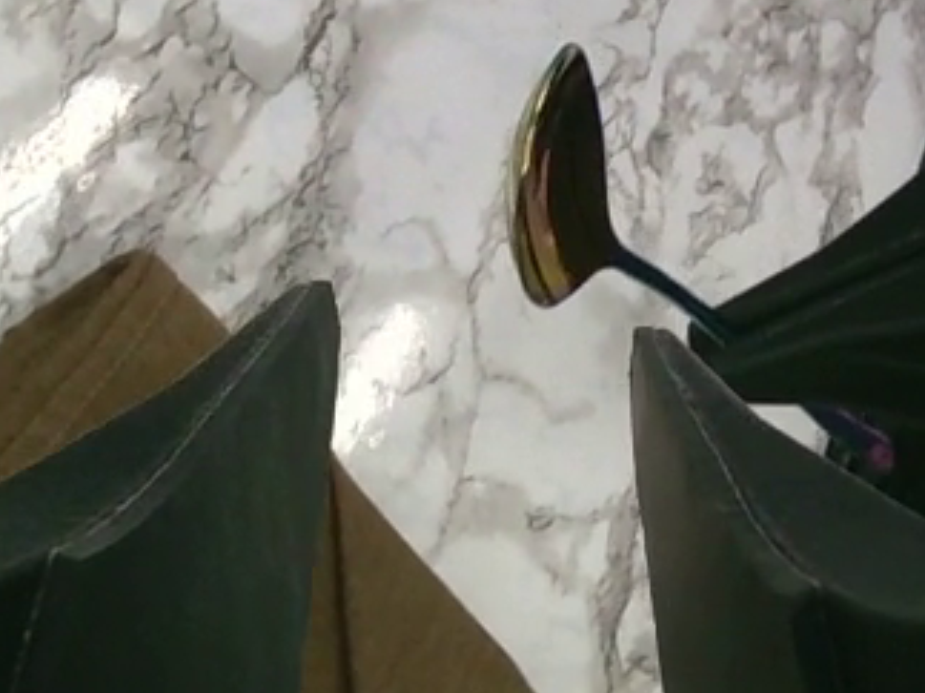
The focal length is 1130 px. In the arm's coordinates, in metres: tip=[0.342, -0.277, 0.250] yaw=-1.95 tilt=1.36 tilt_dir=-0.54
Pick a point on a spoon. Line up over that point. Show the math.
Spoon: pixel (565, 241)
Going straight down, the gripper lands at: (37, 557)
Error right in the picture ~ 0.035 m
Error up in the picture ~ 0.034 m
Picture right, in the arm's axes = (cos(yaw), sin(yaw)) = (cos(-1.95), sin(-1.95)) = (-0.370, -0.929)
Picture up, in the arm's axes = (-sin(yaw), cos(yaw)) = (0.929, -0.370)
Move = error right * picture right + error up * picture up = 0.035 * (-0.370, -0.929) + 0.034 * (0.929, -0.370) = (0.019, -0.045) m
New position = tip + move = (0.342, -0.277) + (0.019, -0.045) = (0.361, -0.322) m
Distance to move = sqrt(0.019**2 + (-0.045)**2) = 0.049 m
Lined up before moving (within 0.02 m)? 0.049 >= 0.02, so no
